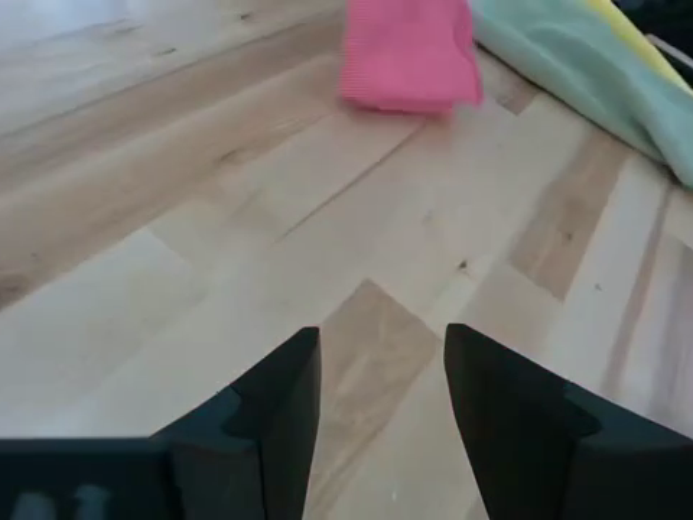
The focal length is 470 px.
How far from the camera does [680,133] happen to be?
389mm

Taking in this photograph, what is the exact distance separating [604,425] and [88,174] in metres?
0.220

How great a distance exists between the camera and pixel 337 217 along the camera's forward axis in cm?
24.4

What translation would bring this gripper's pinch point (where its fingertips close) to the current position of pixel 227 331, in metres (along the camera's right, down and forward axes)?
(-0.056, 0.009, 0.078)

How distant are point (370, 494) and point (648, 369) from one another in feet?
0.590

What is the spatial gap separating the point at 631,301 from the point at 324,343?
201mm

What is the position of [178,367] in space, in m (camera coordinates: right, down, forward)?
(-0.063, 0.040, 0.172)

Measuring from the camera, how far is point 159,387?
0.166m

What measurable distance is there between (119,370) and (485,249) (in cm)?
19.6

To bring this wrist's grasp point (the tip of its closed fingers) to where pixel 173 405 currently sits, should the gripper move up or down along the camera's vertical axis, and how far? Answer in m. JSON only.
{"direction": "down", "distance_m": 0.031}

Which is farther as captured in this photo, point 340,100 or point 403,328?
point 340,100

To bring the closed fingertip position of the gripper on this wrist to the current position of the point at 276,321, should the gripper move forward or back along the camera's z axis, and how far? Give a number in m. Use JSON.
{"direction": "forward", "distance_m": 0.088}

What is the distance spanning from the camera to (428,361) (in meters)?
0.210

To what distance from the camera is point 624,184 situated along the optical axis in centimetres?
36.5

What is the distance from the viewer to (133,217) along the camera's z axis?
20.4 centimetres

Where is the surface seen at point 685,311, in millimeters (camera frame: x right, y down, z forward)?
(213, 32, 295)

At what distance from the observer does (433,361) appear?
0.212 m

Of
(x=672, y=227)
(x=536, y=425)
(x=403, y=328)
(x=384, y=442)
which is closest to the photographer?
(x=536, y=425)

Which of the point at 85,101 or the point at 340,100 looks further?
the point at 340,100

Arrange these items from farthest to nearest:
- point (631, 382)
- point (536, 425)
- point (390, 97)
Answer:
point (390, 97) > point (631, 382) > point (536, 425)

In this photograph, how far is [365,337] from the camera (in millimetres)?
207

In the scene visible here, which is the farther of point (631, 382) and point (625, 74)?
point (625, 74)

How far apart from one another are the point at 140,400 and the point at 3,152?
13.1cm

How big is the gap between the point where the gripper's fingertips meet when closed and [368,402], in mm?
89

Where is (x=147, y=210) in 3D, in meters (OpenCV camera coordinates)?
(-0.089, -0.022, 0.208)

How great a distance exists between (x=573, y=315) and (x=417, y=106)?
0.163 m

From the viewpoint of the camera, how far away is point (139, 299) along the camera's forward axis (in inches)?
7.20
